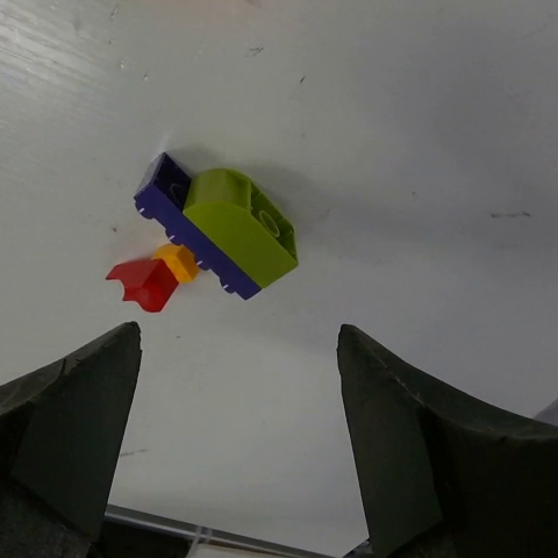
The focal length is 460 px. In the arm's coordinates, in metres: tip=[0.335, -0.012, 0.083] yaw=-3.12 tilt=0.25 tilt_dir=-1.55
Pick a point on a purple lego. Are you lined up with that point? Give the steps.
Purple lego: at (165, 186)
Spot straight below the gripper: (241, 262)
Offset right in the picture: about -0.028 m
Offset up in the picture: about 0.029 m
Picture right, in the arm's axes = (cos(yaw), sin(yaw)) = (cos(-3.12), sin(-3.12)) = (-1.000, -0.022)
Picture up, in the arm's axes = (-sin(yaw), cos(yaw)) = (0.022, -1.000)
Move = offset right * picture right + offset up * picture up = -0.028 * (-1.000, -0.022) + 0.029 * (0.022, -1.000) = (0.029, -0.028) m
Goal = tip + move = (0.335, -0.012) + (0.029, -0.028) = (0.364, -0.040) m
Distance to move = sqrt(0.029^2 + (-0.028)^2) = 0.040 m
Lined up (within 0.02 m)? 0.040 >= 0.02, so no
